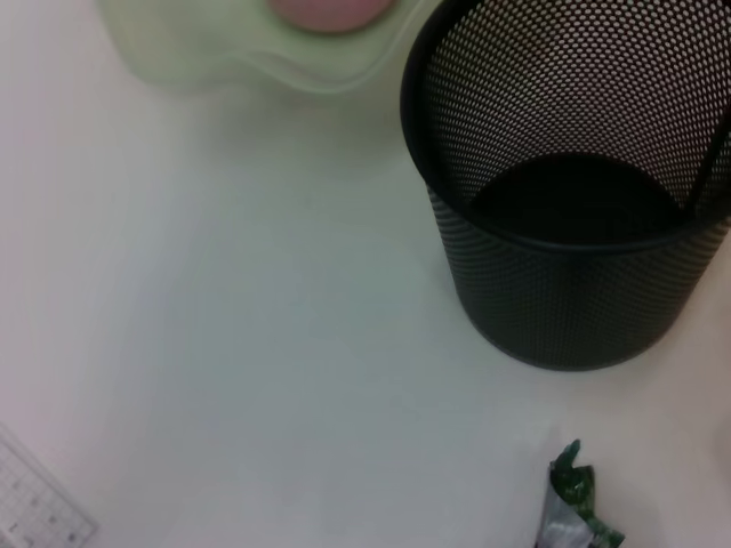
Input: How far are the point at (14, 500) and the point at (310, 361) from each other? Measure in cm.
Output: 11.8
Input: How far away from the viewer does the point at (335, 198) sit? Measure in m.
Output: 0.272
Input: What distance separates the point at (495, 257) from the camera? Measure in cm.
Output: 15.7
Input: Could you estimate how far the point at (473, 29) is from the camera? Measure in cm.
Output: 18.3
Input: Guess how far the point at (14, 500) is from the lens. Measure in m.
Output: 0.252
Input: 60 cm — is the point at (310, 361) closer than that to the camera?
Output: yes
